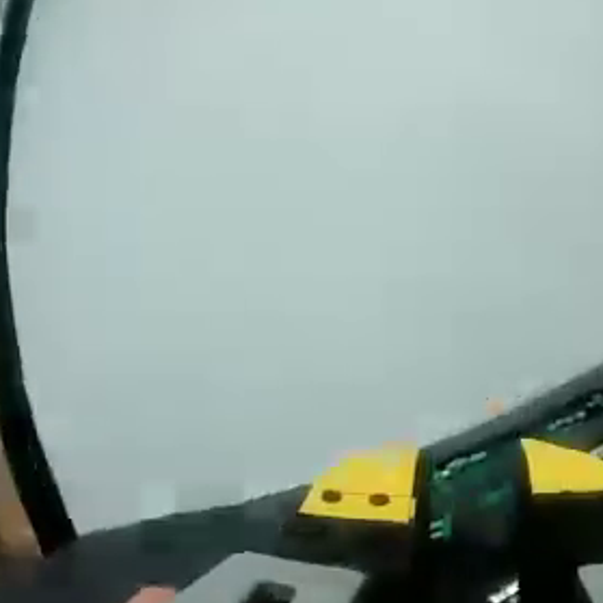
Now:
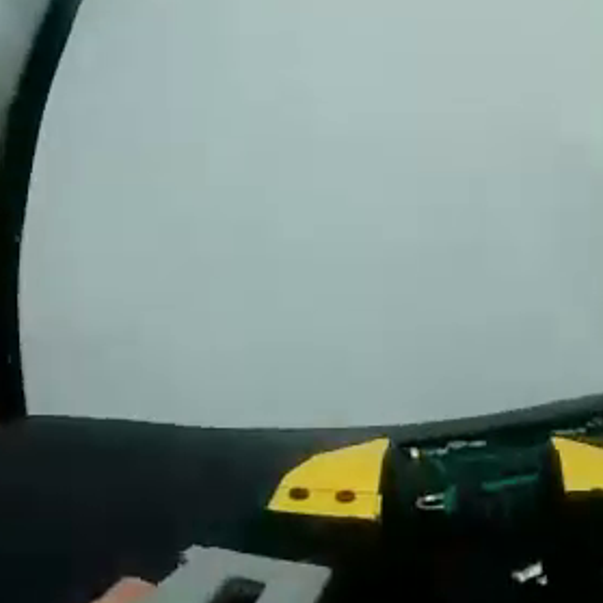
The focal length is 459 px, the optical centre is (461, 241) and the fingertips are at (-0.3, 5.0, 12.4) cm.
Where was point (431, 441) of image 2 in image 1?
[437, 463]
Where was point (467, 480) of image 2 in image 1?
[464, 501]
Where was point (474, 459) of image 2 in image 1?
[469, 477]
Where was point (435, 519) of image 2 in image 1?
[439, 544]
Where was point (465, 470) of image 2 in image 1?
[462, 490]
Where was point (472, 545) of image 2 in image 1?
[461, 570]
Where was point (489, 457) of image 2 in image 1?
[482, 470]
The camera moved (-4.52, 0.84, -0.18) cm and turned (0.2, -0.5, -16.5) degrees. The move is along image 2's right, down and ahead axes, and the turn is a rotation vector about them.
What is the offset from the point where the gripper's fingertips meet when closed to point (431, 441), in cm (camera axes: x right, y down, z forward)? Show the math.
In image 1: (437, 463)
Lens distortion: too large to triangulate
Estimated depth ≈ 36.3 cm
Right of the camera ≈ -2.6 cm
Down from the camera ≈ 17.0 cm
From the fingertips = (right, down, depth) - fingertips = (-2.6, 17.0, 36.3) - (-0.3, 5.0, 12.4) = (-2.3, 12.0, 23.9) cm
If I closed now, would that point be between the fingertips? no
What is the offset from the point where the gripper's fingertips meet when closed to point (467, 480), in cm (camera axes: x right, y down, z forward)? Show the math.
In image 1: (464, 501)
Lens distortion: too large to triangulate
Estimated depth ≈ 26.3 cm
Right of the camera ≈ 0.4 cm
Down from the camera ≈ 15.2 cm
From the fingertips = (right, down, depth) - fingertips = (0.4, 15.2, 26.3) - (-0.3, 5.0, 12.4) = (0.7, 10.2, 13.9) cm
If I closed now, would that point be between the fingertips? no
